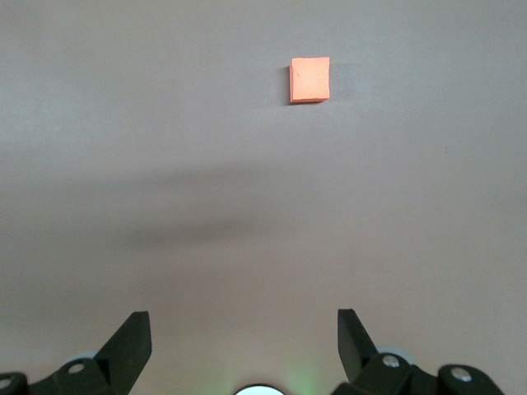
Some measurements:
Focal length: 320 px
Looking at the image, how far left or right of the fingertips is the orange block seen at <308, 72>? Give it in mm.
Something like 83 mm to the right.

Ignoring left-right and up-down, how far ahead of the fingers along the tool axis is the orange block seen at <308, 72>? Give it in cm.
The orange block seen at <308, 72>: 37.4 cm.

